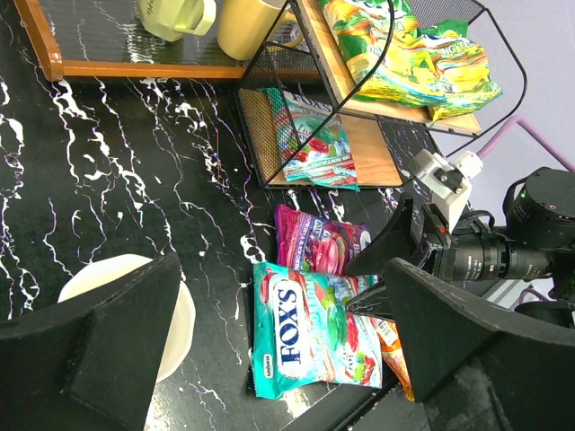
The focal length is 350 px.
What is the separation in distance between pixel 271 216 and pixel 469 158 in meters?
0.234

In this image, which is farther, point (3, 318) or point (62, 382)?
point (3, 318)

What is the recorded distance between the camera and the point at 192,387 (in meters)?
0.319

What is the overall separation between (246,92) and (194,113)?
0.287 ft

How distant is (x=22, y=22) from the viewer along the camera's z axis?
0.372 metres

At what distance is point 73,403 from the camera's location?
0.074m

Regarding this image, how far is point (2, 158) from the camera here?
1.017ft

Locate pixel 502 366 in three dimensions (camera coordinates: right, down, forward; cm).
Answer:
(4.4, 3.1, 7.1)

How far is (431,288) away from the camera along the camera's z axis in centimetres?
10.7

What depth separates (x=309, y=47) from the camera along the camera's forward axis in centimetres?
36.1

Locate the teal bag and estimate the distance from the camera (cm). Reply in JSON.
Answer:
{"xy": [305, 328], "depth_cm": 36.0}

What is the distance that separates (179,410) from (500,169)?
75.8cm

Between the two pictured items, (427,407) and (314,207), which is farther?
(314,207)

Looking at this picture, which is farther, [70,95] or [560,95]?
[560,95]

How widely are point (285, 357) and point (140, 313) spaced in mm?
263

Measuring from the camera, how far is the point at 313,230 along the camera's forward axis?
436 millimetres

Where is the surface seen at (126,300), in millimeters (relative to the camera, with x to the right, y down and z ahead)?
(-45, 23, 97)

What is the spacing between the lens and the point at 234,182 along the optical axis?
0.440 metres
